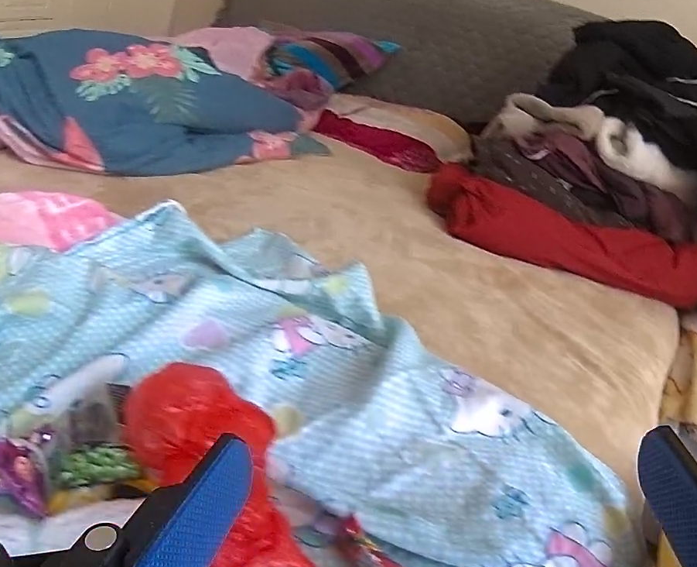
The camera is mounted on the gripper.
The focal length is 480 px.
How far does the camera sit from the point at (x=90, y=499) (centimeters)? A rough figure will do.
Roughly 19 centimetres from the viewpoint.
Between the point at (x=500, y=179) and the point at (x=77, y=208), what's closest to the camera?
The point at (x=77, y=208) sits closer.
Roughly how far is the point at (x=77, y=208) from the point at (x=90, y=499) in the actual scene (centimeters)? A rough figure will do.
39 centimetres
Need the farther of the point at (x=281, y=60) and the point at (x=538, y=451) from the camera.
The more distant is the point at (x=281, y=60).
Which is the far one, the point at (x=448, y=416) or the point at (x=84, y=417)?
The point at (x=448, y=416) is the farther one.
What's the length of the vector from the point at (x=84, y=417) to the point at (x=538, y=451) (centimeters)? A rough figure will do.
Straight line: 30 centimetres.
